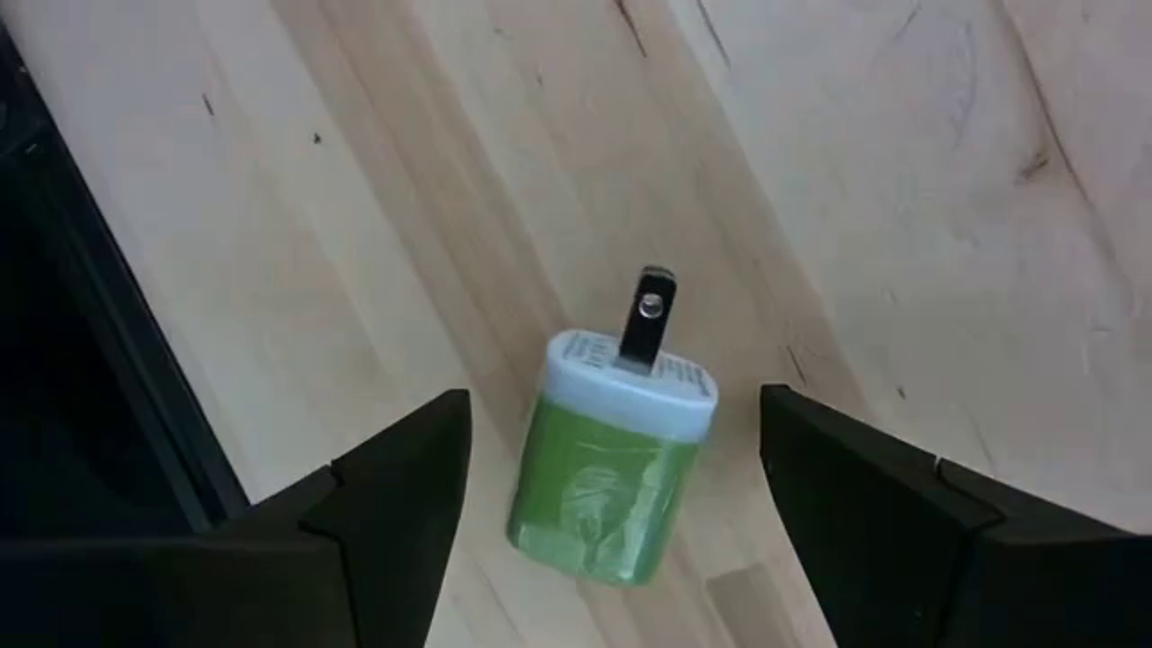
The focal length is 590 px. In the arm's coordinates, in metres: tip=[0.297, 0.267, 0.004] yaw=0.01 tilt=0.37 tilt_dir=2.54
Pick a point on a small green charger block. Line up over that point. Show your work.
Small green charger block: pixel (621, 420)
Going straight down, the gripper lands at: (630, 418)
Offset right in the picture ~ 0.003 m
Offset up in the picture ~ 0.006 m
Picture right, in the arm's axes = (cos(yaw), sin(yaw)) = (cos(0.01), sin(0.01)) = (1.000, 0.010)
Picture up, in the arm's axes = (-sin(yaw), cos(yaw)) = (-0.010, 1.000)
Move = offset right * picture right + offset up * picture up = 0.003 * (1.000, 0.010) + 0.006 * (-0.010, 1.000) = (0.003, 0.006) m
Goal = tip + move = (0.297, 0.267) + (0.003, 0.006) = (0.300, 0.273) m
Length of the move = sqrt(0.003**2 + 0.006**2) = 0.007 m
Lined up already (within 0.02 m)? 0.007 < 0.02, so yes
